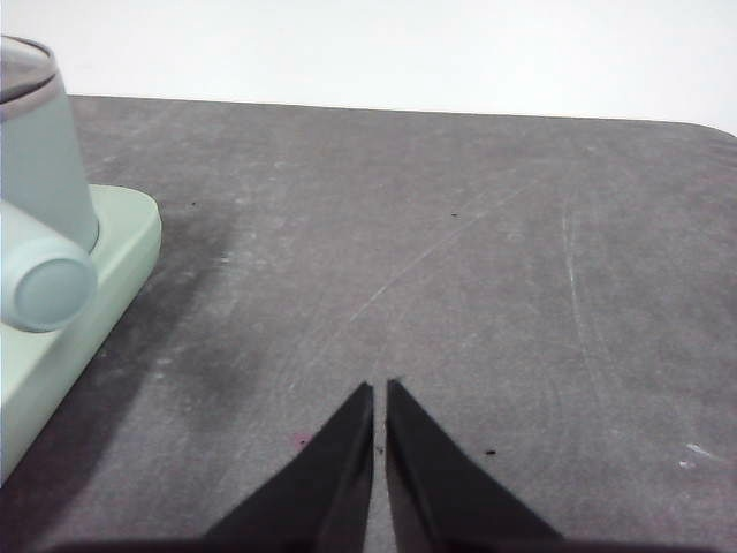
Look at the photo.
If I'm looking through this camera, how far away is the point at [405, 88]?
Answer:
26.3in.
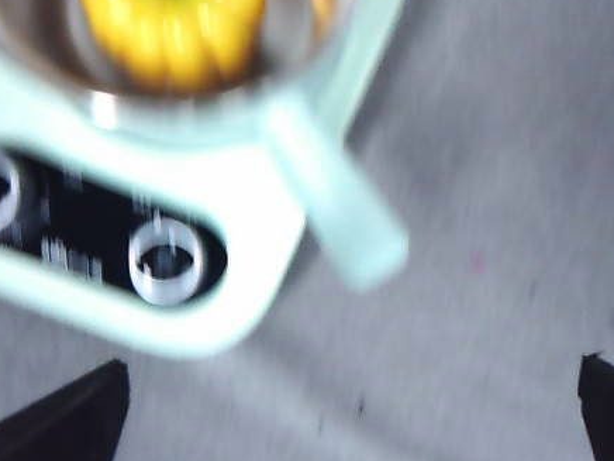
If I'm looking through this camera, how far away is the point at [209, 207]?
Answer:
12.3in.
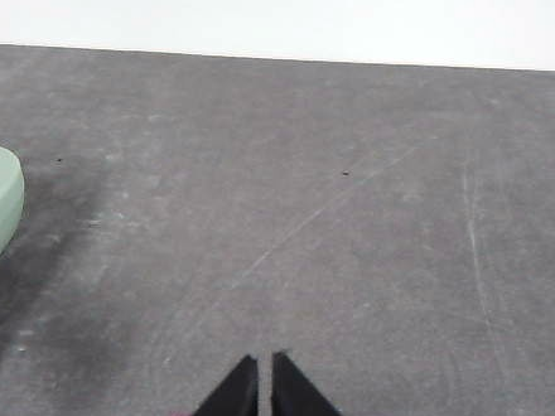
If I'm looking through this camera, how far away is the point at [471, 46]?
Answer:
27.0in.
